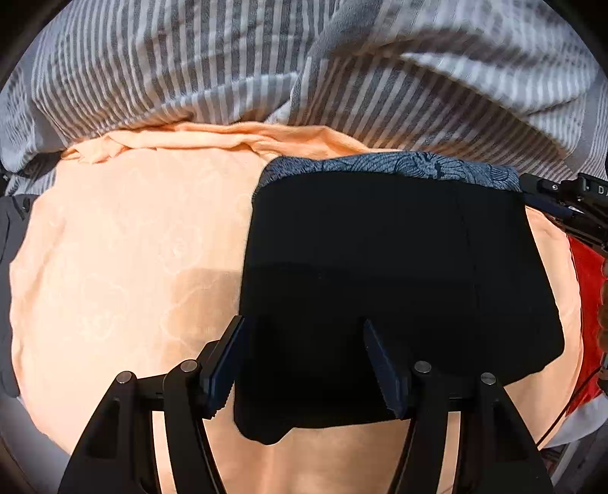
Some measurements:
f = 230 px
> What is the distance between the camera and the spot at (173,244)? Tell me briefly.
Roughly 8.1 inches.
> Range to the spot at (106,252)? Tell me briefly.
Approximately 7.4 inches.
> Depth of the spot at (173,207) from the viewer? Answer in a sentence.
The camera is 8.5 inches from the spot at (173,207).
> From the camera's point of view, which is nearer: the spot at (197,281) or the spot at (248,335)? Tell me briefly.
Going with the spot at (248,335).
